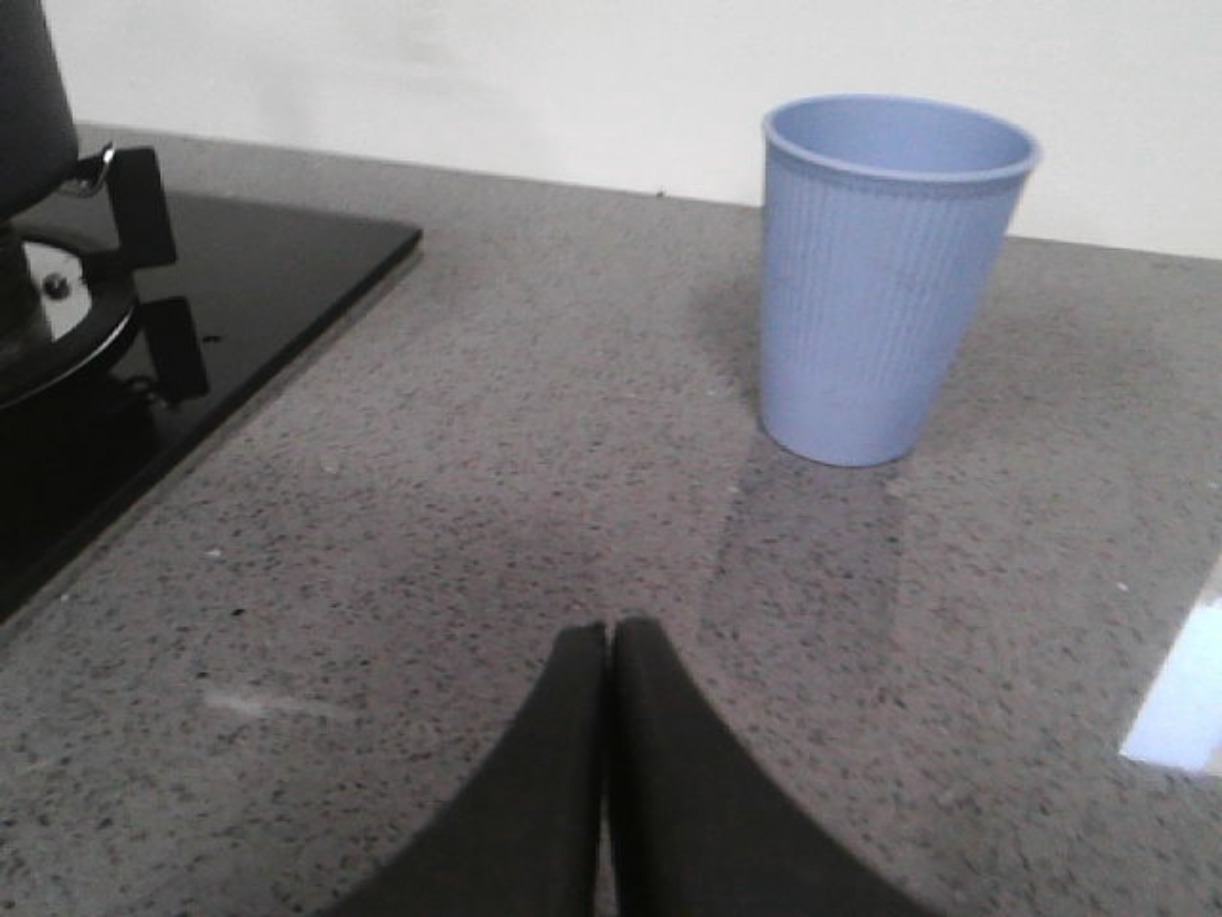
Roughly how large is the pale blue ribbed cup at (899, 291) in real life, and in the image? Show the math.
Actual size: about 12.0 cm
Opposite edges: (897, 458), (902, 99)
Size in the image = sqrt((902 - 897)^2 + (458 - 99)^2) = 359 px
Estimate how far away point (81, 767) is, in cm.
21.4
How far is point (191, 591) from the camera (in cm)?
26.1
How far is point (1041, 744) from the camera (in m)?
0.230
